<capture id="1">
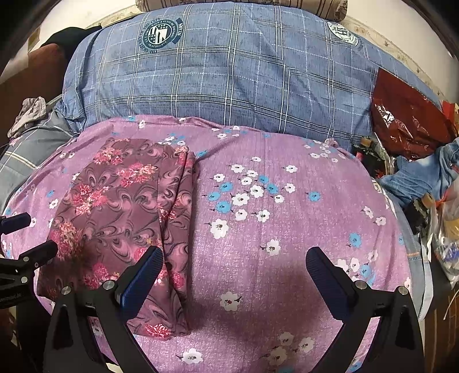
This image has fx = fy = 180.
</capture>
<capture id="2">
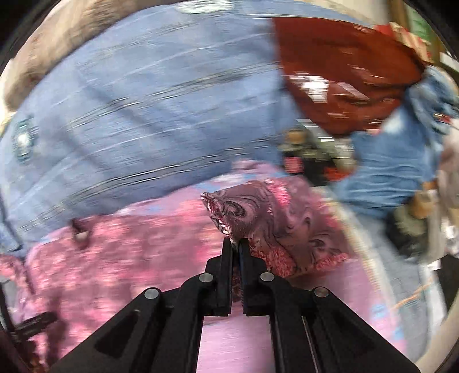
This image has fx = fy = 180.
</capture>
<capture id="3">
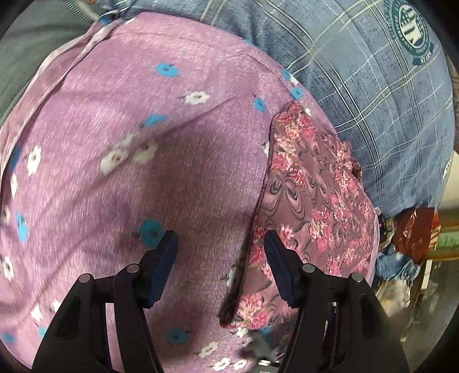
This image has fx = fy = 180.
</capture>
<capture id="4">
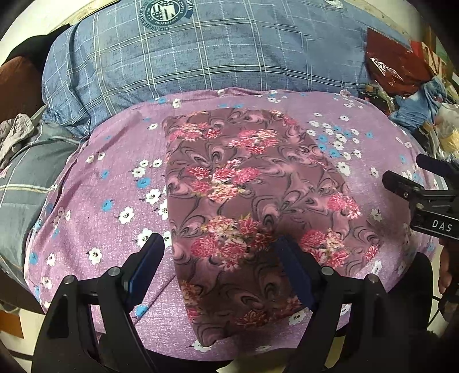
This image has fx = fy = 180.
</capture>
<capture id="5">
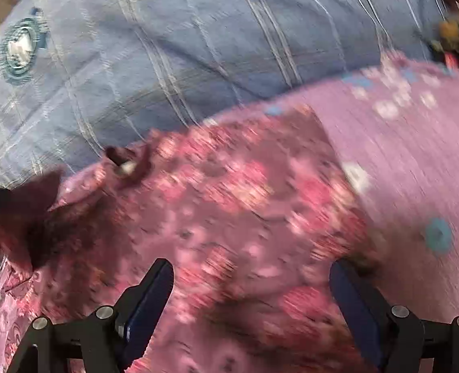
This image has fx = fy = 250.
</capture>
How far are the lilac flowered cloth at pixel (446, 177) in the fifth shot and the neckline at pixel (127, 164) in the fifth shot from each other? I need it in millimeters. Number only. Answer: 335
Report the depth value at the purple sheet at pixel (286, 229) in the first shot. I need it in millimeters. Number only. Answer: 220
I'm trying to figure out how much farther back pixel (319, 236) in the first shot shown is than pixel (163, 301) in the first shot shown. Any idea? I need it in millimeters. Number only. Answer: 87
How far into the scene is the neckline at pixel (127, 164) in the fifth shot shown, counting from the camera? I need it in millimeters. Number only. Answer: 305
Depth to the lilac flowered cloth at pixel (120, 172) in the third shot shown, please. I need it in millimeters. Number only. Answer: 113
